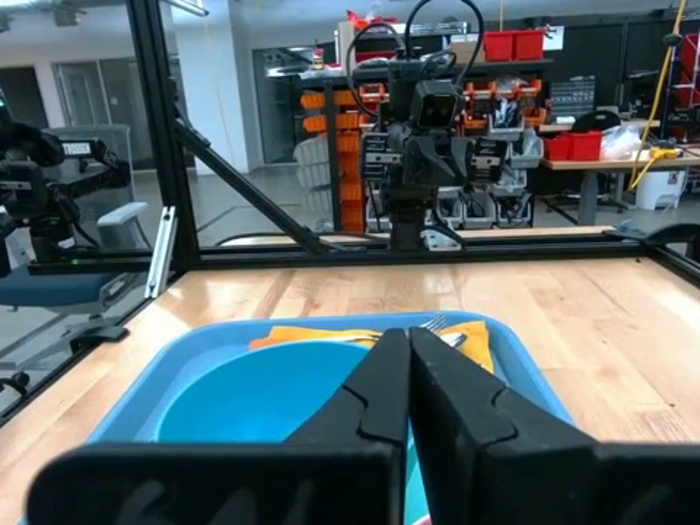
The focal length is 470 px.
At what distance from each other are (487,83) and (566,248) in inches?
64.67

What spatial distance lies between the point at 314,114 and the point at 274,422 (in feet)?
8.248

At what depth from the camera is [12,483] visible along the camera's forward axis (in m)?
0.341

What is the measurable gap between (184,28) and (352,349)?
5.481 m

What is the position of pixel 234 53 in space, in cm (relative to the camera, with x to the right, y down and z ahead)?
(-121.9, -220.2, 498.3)

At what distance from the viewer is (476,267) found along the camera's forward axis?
706 mm

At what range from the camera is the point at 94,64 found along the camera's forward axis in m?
4.627

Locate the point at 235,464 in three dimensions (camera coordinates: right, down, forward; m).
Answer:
(-0.009, 0.015, 0.035)

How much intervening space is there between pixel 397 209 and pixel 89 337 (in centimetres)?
44.6

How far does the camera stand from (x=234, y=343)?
0.518 metres

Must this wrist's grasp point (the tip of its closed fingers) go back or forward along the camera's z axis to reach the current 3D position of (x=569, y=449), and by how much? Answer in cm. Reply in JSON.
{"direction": "back", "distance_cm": 6.9}

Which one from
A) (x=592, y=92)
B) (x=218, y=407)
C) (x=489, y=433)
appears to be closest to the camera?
(x=489, y=433)

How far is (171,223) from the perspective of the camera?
2.373 ft

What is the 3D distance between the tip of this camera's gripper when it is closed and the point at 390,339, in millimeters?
12

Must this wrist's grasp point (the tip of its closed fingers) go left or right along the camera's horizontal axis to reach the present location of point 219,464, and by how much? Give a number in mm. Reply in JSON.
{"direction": "left", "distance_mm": 22}

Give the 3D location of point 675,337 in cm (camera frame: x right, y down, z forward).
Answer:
(33.5, 7.7, 47.5)

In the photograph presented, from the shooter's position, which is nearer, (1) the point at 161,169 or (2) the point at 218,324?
(2) the point at 218,324

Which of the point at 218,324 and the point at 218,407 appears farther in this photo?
the point at 218,324

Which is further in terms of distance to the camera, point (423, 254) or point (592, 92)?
point (592, 92)

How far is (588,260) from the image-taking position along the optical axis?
2.296ft

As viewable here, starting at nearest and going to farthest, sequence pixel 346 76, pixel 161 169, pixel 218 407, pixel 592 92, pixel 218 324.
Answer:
pixel 218 407 → pixel 218 324 → pixel 161 169 → pixel 346 76 → pixel 592 92

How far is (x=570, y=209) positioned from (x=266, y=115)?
10.539 feet

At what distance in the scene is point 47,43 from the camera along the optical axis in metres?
4.552

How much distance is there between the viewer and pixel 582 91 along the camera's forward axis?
4.314 meters

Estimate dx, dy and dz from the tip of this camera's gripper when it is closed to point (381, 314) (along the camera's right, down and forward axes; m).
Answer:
(0.022, 0.038, 0.414)

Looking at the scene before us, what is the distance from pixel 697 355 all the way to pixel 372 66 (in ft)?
7.037

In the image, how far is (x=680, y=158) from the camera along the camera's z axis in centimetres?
203.5
